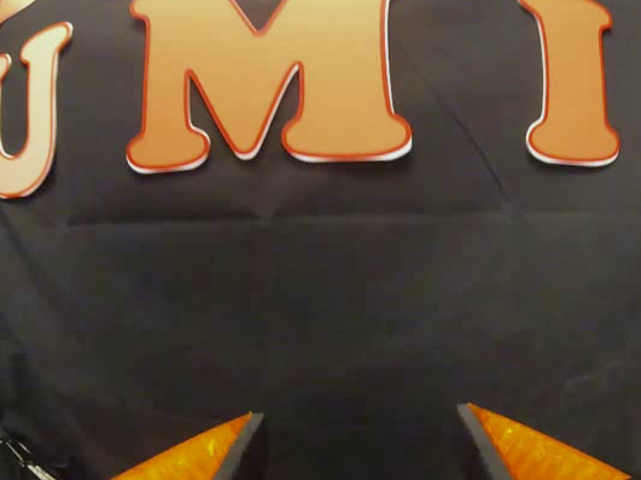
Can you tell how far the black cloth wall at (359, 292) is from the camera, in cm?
49cm, roughly.
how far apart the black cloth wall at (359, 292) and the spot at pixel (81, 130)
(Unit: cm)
48cm or so.
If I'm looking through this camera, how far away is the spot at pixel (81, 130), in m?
I'd say 0.49m.
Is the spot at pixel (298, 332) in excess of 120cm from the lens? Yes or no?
No
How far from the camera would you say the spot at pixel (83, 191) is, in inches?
It's 20in away.
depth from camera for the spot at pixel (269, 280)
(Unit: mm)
Maybe 501mm.
